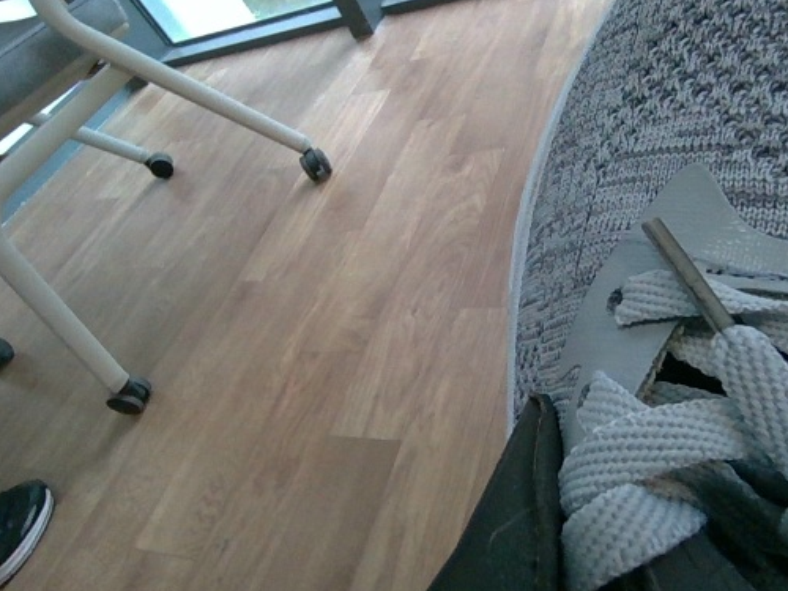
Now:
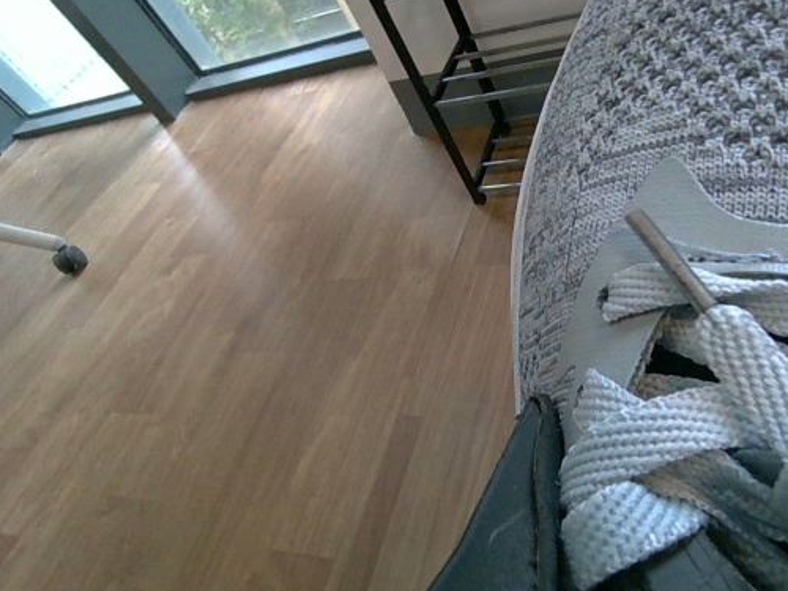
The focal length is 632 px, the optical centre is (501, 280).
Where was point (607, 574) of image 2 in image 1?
on the gripper
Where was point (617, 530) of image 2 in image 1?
on the gripper
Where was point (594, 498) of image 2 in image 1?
on the gripper
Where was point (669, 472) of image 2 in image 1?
on the gripper
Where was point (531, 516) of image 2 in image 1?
on the gripper
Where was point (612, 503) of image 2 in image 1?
on the gripper
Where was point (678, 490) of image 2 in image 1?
on the gripper
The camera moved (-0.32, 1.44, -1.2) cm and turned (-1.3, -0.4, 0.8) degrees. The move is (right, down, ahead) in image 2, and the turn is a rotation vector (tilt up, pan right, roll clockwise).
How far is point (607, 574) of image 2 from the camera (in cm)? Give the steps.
Match in image 1: it moves with the camera, so can't triangulate
Depth by eye ≈ 6.4 cm
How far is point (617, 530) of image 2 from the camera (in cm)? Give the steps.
Match in image 1: it moves with the camera, so can't triangulate
Depth by eye ≈ 6.6 cm
